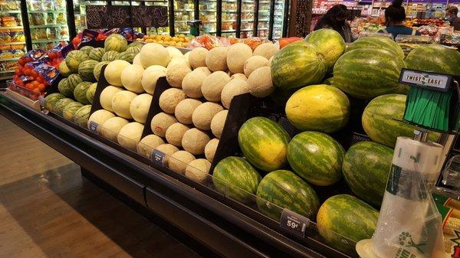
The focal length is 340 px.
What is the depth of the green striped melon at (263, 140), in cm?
132.4
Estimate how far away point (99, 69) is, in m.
2.449
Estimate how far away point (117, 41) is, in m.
2.893
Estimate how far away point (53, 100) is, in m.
2.660
